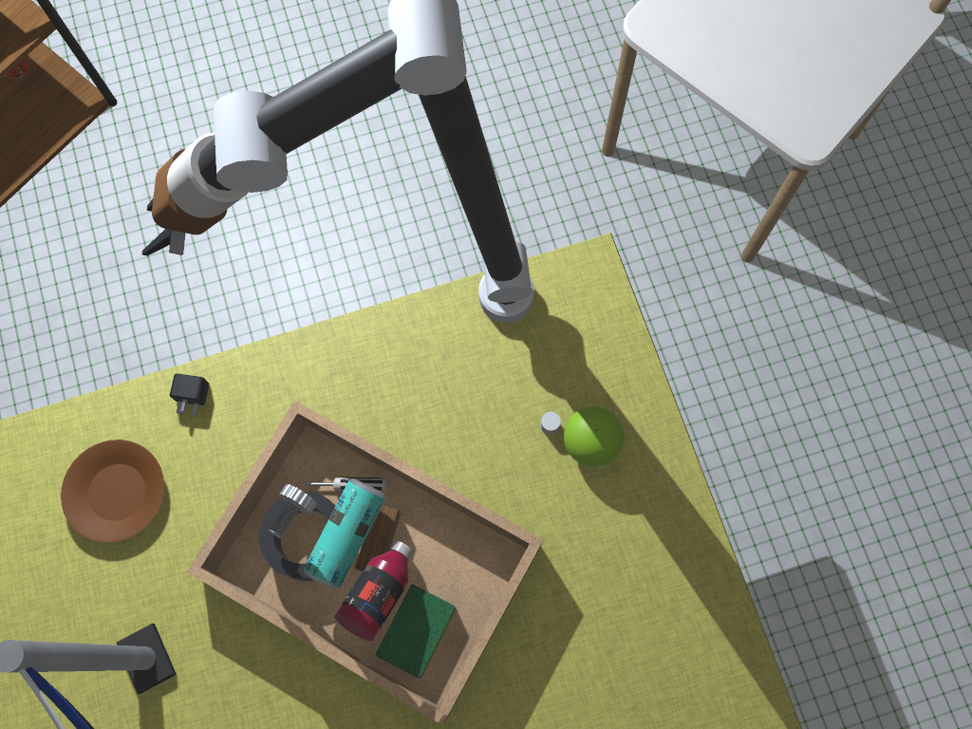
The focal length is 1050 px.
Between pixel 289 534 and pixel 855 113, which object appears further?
pixel 855 113

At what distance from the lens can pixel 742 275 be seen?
220.2cm

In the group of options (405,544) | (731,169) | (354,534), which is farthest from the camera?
(731,169)

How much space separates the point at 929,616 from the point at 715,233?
2.864ft

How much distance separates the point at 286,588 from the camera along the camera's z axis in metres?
1.41

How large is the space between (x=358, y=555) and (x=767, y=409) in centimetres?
103.9

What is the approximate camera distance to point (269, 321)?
2187 mm

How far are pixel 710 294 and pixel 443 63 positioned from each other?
1.43 meters

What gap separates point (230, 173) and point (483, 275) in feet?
2.12

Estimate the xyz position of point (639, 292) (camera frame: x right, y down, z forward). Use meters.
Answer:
(0.322, -0.150, 2.194)

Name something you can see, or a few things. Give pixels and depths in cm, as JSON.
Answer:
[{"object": "can", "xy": [344, 533], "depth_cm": 131.8}, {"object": "cap", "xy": [550, 422], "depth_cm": 143.7}]

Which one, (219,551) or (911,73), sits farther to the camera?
(911,73)

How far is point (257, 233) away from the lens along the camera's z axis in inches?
88.27

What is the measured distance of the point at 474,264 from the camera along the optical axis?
221.6 cm

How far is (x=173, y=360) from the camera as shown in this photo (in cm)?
216.6

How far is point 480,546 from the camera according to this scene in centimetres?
141.8

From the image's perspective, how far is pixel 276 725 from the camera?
136.0 cm

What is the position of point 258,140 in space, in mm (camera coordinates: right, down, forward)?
(-191, -188, 876)
